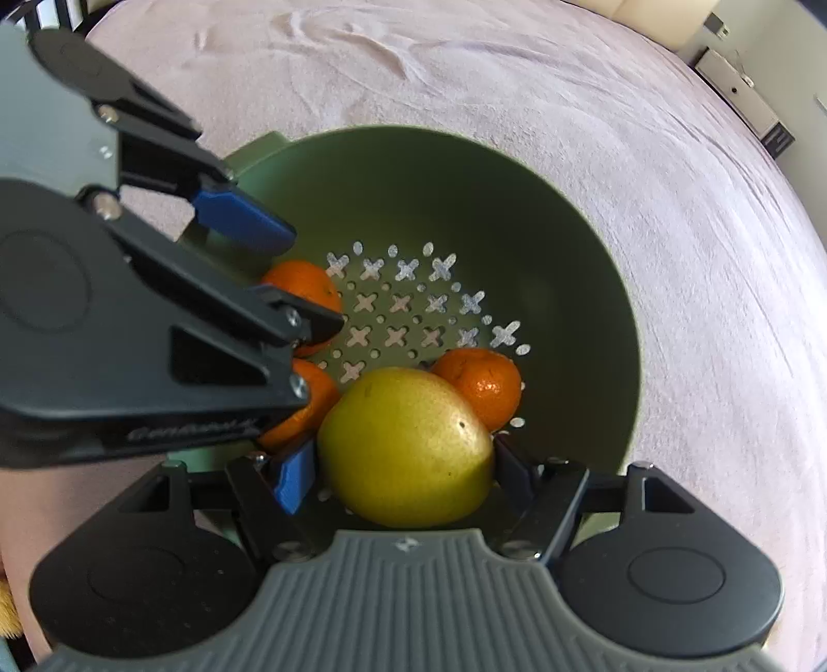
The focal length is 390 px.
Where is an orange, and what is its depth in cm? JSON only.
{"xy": [484, 376], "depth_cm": 17.9}
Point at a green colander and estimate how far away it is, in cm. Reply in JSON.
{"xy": [443, 246], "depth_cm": 23.0}
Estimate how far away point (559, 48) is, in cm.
47.5
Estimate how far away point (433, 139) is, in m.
0.173
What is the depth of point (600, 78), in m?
0.465
